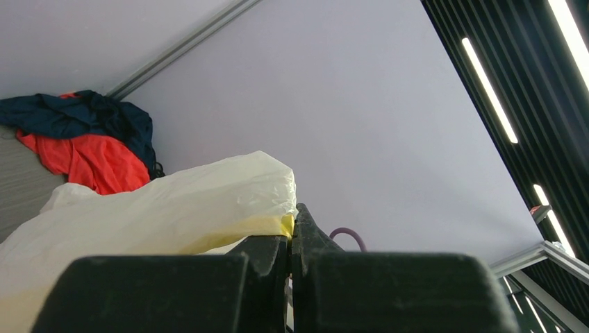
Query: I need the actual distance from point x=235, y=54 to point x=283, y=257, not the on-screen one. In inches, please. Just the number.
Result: 34.1
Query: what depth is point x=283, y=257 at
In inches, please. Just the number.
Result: 3.1
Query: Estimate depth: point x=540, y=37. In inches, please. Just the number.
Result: 77.0
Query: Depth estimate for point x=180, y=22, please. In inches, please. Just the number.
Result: 29.6
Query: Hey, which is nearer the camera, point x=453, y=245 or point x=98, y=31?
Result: point x=98, y=31
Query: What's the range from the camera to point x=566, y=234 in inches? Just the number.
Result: 113.1
